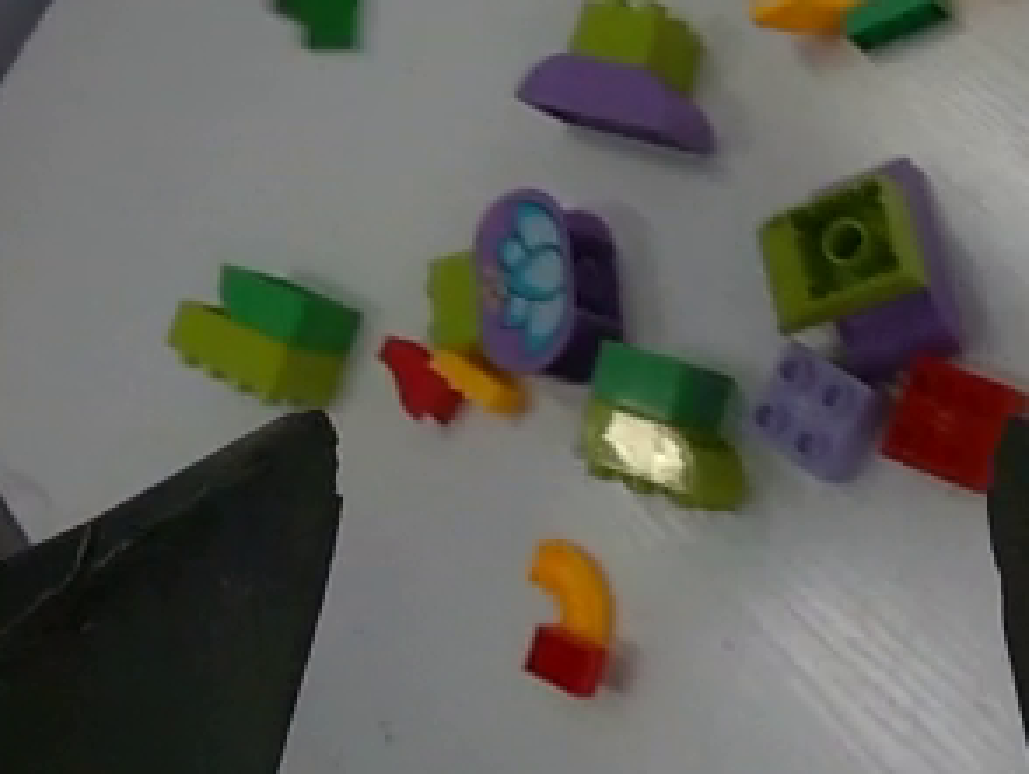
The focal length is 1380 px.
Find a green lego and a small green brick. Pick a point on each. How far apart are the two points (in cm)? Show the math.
Green lego: pixel (845, 253), depth ~ 40.1 cm
Small green brick: pixel (645, 383), depth ~ 42.7 cm
Offset in the image plane ~ 7.1 cm
Depth offset = 42.7 - 40.1 = 2.6 cm
Straight-line distance = sqrt(offset in the image plane**2 + depth offset**2) = sqrt(7.1**2 + 2.6**2) = 7.6 cm
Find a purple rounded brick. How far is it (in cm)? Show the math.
Position in the image: (551, 302)
Edges: (540, 192), (554, 373)
Size in the image = sqrt((554 - 540)**2 + (373 - 192)**2) = 182 px
Actual size ~ 6.1 cm
Distance = focal length * actual size / size in the image = 1380 * 6.1 / 182 = 46.3 cm
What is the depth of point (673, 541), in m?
0.45
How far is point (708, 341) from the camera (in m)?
0.46
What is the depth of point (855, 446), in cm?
41.0
